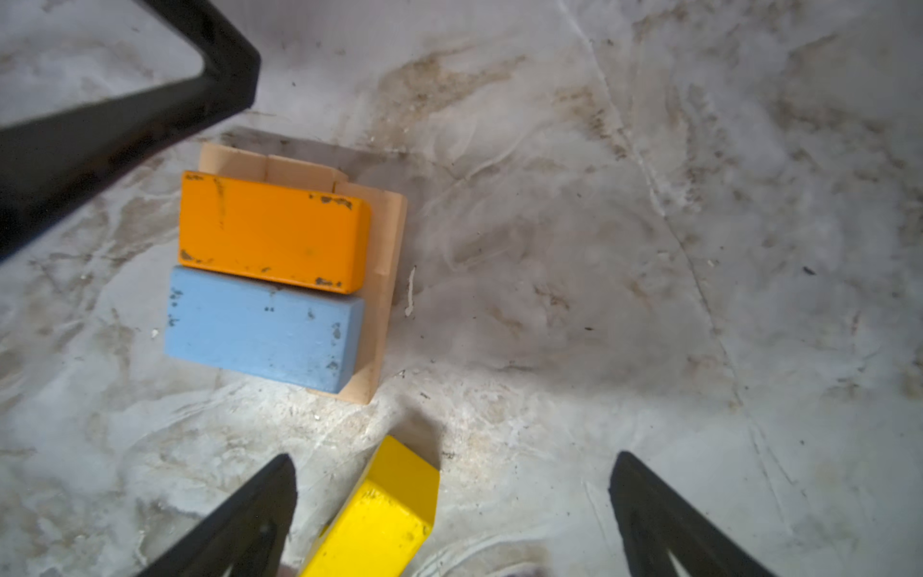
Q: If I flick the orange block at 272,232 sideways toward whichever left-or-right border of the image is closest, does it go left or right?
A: left
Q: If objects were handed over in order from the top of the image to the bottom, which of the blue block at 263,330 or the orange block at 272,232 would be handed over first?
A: the orange block
